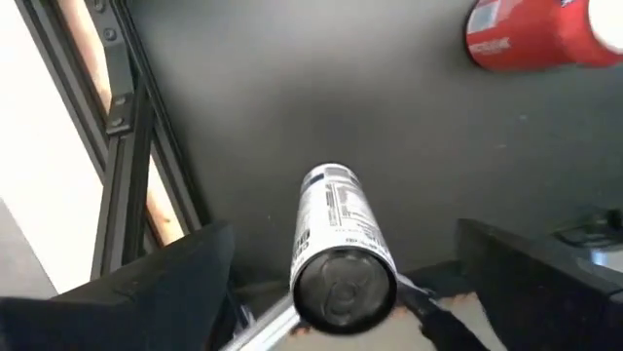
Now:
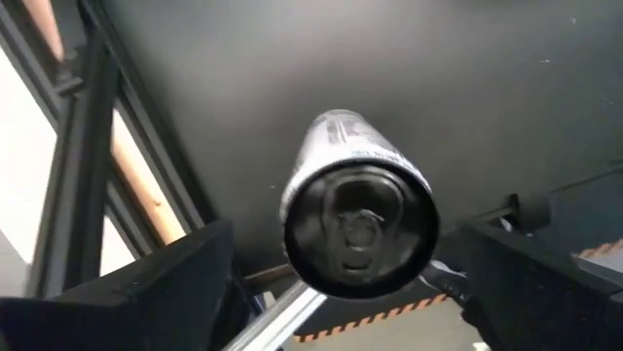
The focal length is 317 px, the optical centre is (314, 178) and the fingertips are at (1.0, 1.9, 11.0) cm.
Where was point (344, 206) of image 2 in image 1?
[335, 274]
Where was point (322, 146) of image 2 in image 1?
[323, 223]
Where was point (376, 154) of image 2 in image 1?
[361, 243]
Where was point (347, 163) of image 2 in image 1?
[341, 248]
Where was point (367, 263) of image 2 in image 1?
[347, 312]
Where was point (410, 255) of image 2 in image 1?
[377, 308]
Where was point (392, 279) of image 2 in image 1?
[363, 323]
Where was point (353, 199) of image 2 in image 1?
[342, 270]
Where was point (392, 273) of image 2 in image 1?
[363, 319]
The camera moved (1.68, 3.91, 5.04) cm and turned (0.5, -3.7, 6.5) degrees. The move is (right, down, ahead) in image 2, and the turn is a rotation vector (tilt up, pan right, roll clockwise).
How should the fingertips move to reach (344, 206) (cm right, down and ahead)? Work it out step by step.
In image 1: (335, 274)
Lens distortion: small
With the camera's turn undone = (335, 274) rotated by (-0.5, 3.7, -6.5) degrees = (367, 274)
Shift in y = 274 − 206 = 68 px
Pixels from centre = 274 − 178 = 96 px
Depth = (focal length × move down − pixels from centre × move ahead) / shift = (317 × 3.91 − 96 × 5.04) / 68 = (1239.47 − 483.84) / 68 = 755.63 / 68 = 11.1 cm
Right of the camera = (x − centre x) × depth / focal length = (344 − 314) × 11.1 / 317 = 1.1 cm
Down from the camera = (y − centre y) × depth / focal length = (206 − 178) × 11.1 / 317 = 1.0 cm
From the fingertips = (right, down, depth) − fingertips = (1.1, 1.0, 11.1) − (1.0, 1.9, 11.0) = (0.1, -0.9, 0.1) cm
If I closed now, would that point be between the fingertips? yes
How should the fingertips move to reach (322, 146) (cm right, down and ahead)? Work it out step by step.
In image 1: (323, 223)
Lens distortion: small
With the camera's turn undone = (323, 223) rotated by (-0.5, 3.7, -6.5) degrees = (349, 224)
Shift in y = 224 − 146 = 78 px
Pixels from centre = 224 − 178 = 46 px
Depth = (focal length × move down − pixels from centre × move ahead) / shift = (317 × 3.91 − 46 × 5.04) / 78 = (1239.47 − 231.84) / 78 = 1007.63 / 78 = 12.9 cm
Right of the camera = (x − centre x) × depth / focal length = (322 − 314) × 12.9 / 317 = 0.3 cm
Down from the camera = (y − centre y) × depth / focal length = (146 − 178) × 12.9 / 317 = -1.3 cm
From the fingertips = (right, down, depth) − fingertips = (0.3, -1.3, 12.9) − (1.0, 1.9, 11.0) = (-0.7, -3.2, 1.9) cm
If I closed now, would that point be between the fingertips? no
